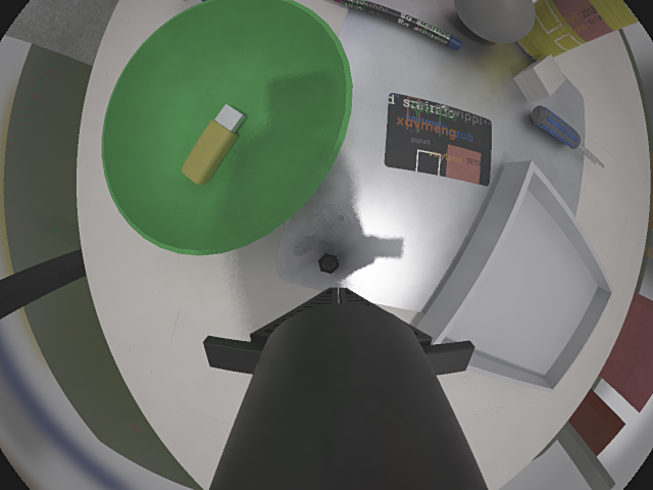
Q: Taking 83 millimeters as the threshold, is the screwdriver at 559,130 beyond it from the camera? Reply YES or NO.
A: YES
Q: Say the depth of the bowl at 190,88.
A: around 130 millimeters
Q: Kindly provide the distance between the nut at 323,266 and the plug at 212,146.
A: around 106 millimeters
